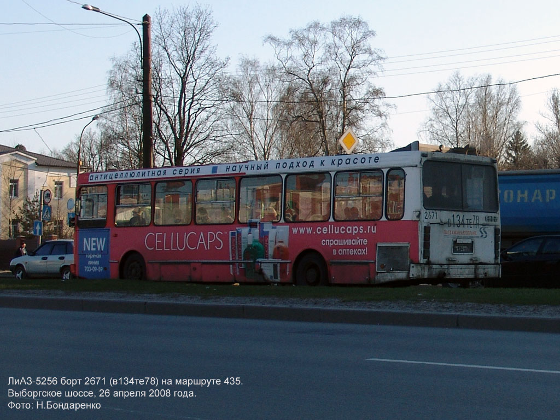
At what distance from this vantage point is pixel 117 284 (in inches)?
719

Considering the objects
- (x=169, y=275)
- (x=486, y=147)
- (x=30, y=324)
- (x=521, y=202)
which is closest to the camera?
(x=30, y=324)

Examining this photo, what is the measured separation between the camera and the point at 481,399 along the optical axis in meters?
6.45

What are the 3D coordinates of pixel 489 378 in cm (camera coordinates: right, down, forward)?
(197, 159, 742)

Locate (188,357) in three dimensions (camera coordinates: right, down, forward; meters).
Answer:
(-1.03, 1.66, 8.84)

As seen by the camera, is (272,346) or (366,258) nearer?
(272,346)

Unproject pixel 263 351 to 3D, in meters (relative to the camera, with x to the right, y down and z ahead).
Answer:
(-0.19, 1.68, 9.33)

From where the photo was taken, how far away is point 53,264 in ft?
98.1

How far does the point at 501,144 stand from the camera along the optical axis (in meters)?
68.9

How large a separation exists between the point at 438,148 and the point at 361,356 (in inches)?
358

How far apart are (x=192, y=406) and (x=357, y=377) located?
187 cm

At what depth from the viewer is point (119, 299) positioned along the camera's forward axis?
51.0 ft

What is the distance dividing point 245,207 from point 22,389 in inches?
473

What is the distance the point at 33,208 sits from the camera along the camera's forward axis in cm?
5691

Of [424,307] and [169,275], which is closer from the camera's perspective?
[424,307]

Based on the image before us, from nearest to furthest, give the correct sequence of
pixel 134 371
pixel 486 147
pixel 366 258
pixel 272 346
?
pixel 134 371
pixel 272 346
pixel 366 258
pixel 486 147

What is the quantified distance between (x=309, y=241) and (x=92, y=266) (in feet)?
23.4

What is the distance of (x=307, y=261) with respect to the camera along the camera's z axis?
17797 millimetres

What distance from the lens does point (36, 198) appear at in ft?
190

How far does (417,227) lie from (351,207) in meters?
1.73

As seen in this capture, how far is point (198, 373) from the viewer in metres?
7.75

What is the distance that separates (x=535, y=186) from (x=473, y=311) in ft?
42.7
